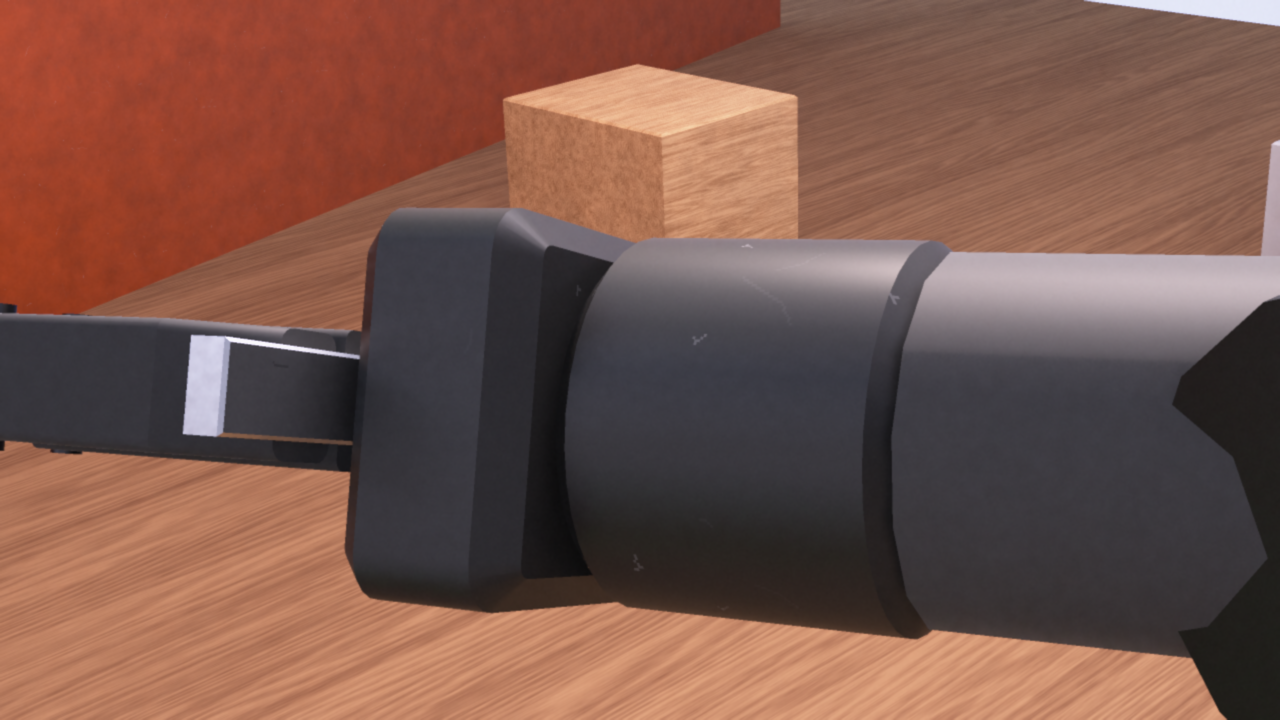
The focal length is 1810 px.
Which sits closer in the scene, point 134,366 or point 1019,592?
point 1019,592

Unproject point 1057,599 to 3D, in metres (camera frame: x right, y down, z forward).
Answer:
(0.048, 0.027, 0.206)

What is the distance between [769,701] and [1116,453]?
1965mm

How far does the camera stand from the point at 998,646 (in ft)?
7.260

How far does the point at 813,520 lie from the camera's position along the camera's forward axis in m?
0.213

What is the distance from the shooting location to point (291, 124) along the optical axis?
3.846 m

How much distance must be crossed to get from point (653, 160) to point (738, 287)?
2.814 meters

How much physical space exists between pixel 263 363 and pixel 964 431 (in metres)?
0.084

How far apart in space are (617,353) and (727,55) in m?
5.128

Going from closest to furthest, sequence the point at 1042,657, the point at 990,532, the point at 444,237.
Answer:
1. the point at 990,532
2. the point at 444,237
3. the point at 1042,657

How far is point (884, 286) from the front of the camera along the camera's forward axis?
21.6 centimetres

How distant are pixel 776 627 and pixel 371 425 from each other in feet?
6.831

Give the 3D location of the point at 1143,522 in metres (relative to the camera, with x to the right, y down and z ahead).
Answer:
(0.055, 0.018, 0.197)

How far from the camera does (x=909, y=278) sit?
0.218m

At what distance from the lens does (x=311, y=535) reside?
8.389 feet

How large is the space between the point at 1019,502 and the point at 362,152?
12.922 feet

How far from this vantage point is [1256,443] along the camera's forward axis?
0.618 ft

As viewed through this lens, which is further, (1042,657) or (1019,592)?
(1042,657)

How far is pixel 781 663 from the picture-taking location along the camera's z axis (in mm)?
2196

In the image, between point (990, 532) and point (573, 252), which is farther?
point (573, 252)

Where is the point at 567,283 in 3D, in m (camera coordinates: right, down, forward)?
(-0.009, -0.010, 0.231)

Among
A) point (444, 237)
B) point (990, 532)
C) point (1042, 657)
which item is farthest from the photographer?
point (1042, 657)

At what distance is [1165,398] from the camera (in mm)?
196
